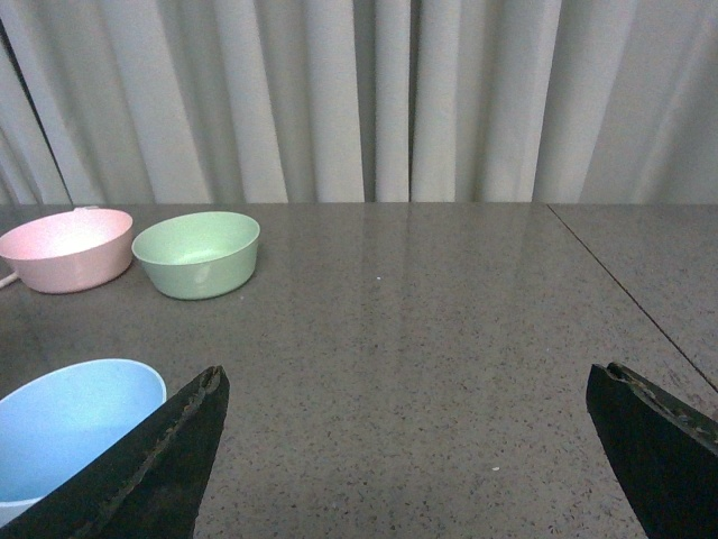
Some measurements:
(1) As seen in the photo, which lies farther from the camera: point <325, 459> or point <178, 288>?
Solution: Point <178, 288>
(2) I need the actual distance from point <60, 174> to point <178, 288>, not the on-screen one. In cm, please. Round it.
Solution: 38 centimeters
(3) camera to point <266, 490> distance pls
In cm, please. Round it.
Solution: 25 centimeters
(4) Work out how far point <60, 174> is from the camera's viewpoint. In cm, please. Round it.
Solution: 62 centimeters
(5) For this image, determine the depth of point <457, 98>. In cm, please. Round it.
Solution: 56 centimeters
(6) Give me the range from the camera to point <375, 80>. In cm, please. Round it.
Solution: 56 centimeters
